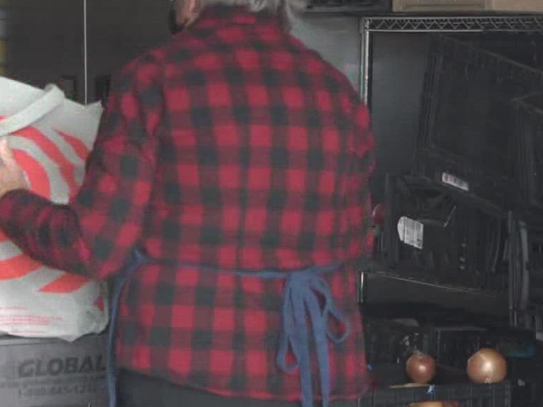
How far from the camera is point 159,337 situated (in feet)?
8.46

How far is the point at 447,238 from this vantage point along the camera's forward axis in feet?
14.3

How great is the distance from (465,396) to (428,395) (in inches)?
3.4

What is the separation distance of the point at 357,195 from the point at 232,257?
290 mm

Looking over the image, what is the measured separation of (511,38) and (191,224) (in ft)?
7.11

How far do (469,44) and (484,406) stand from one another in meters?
0.90

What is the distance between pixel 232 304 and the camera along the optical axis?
2589 millimetres

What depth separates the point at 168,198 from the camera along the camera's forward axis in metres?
2.57

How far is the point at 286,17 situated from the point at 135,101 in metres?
0.33

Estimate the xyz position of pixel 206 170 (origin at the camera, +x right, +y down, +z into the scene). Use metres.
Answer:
(-0.10, -0.05, 2.56)

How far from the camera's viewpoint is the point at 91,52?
5219 millimetres

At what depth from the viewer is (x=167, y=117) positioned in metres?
2.54

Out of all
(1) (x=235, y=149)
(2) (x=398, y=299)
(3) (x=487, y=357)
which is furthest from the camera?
(2) (x=398, y=299)

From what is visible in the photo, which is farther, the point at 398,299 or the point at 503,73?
the point at 398,299

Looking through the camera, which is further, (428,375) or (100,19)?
(100,19)

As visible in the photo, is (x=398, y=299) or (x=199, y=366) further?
(x=398, y=299)

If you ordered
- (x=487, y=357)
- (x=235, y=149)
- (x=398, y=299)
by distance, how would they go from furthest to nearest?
(x=398, y=299) → (x=487, y=357) → (x=235, y=149)

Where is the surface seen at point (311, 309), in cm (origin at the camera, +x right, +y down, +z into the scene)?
(6, 16, 263)

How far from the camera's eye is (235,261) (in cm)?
259

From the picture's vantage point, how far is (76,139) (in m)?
2.86

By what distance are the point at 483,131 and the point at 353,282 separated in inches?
57.9

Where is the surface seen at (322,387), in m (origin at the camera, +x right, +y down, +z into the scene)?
(0.08, 0.28, 2.68)

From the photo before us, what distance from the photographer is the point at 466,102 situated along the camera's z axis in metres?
4.20
